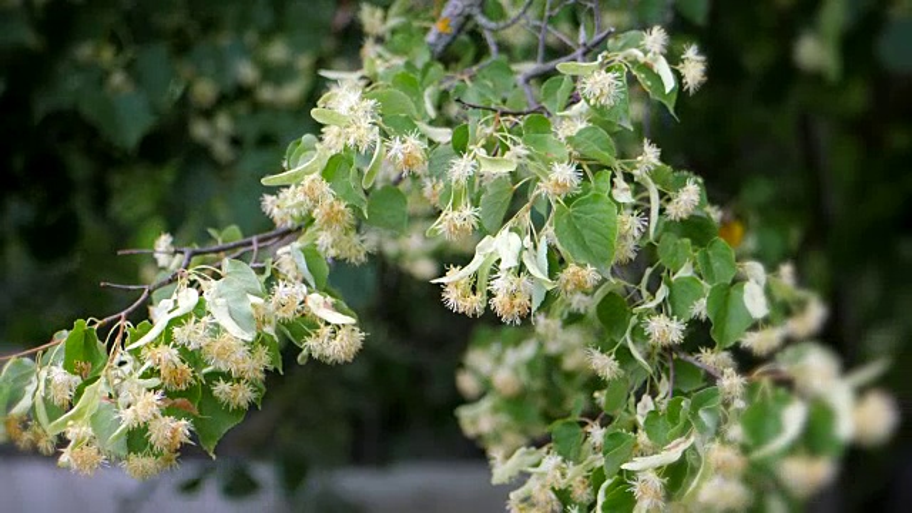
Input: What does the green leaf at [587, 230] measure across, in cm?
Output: 5.0 centimetres
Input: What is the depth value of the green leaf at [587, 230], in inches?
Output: 43.6 inches
